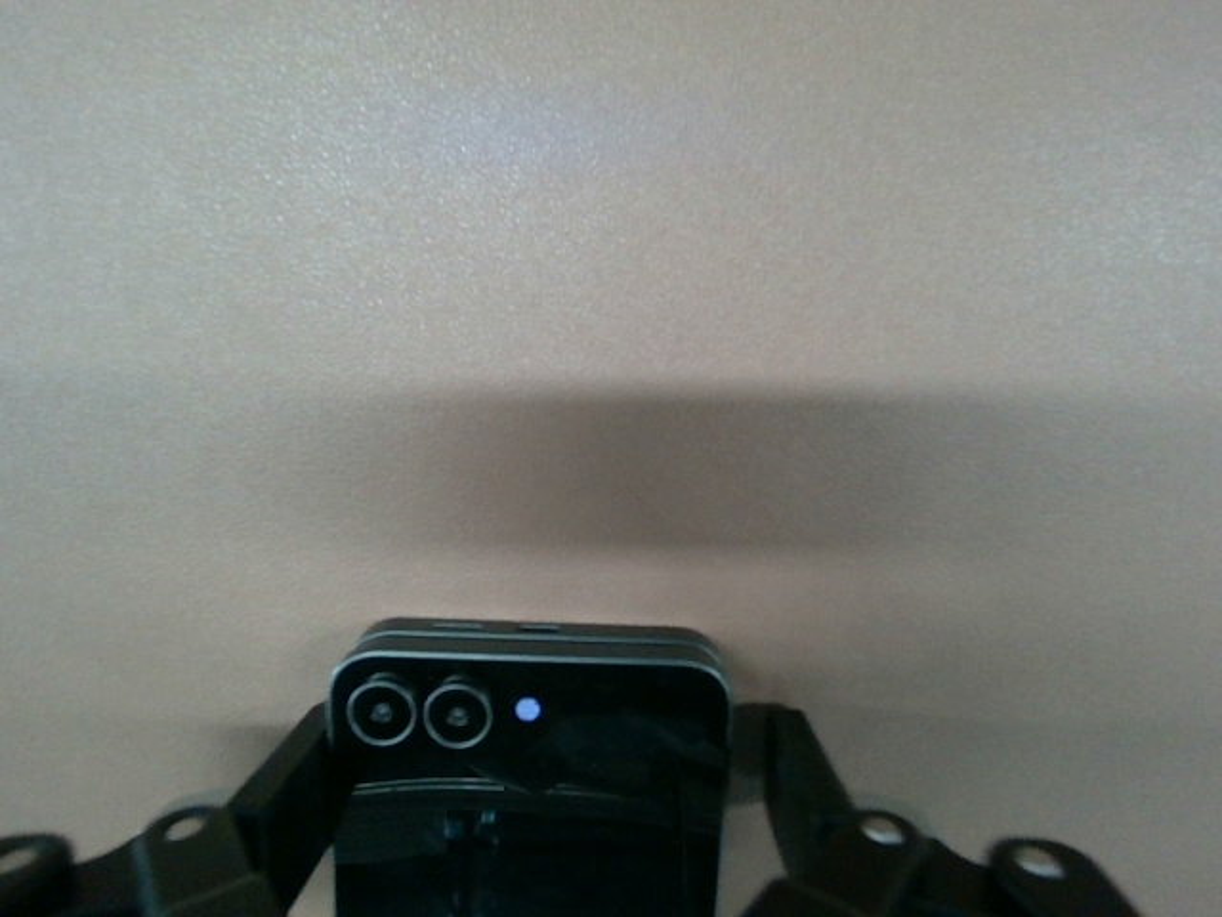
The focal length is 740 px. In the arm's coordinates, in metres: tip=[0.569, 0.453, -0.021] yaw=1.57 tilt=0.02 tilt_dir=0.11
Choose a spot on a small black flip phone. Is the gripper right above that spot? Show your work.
Small black flip phone: pixel (573, 812)
Spot straight below the gripper: (567, 730)
Error right in the picture ≈ 0.003 m
Error up in the picture ≈ 0.000 m
Picture right, in the arm's axes = (cos(yaw), sin(yaw)) = (cos(1.57), sin(1.57)) = (0.001, 1.000)
Picture up, in the arm's axes = (-sin(yaw), cos(yaw)) = (-1.000, 0.001)
Move = error right × picture right + error up × picture up = 0.003 × (0.001, 1.000) + 0.000 × (-1.000, 0.001) = (0.000, 0.003) m
Target = tip + move = (0.569, 0.453) + (0.000, 0.003) = (0.569, 0.456) m
Length of the move = √(0.000² + 0.003²) = 0.003 m
Lined up (within 0.02 m)? 0.003 < 0.02, so yes
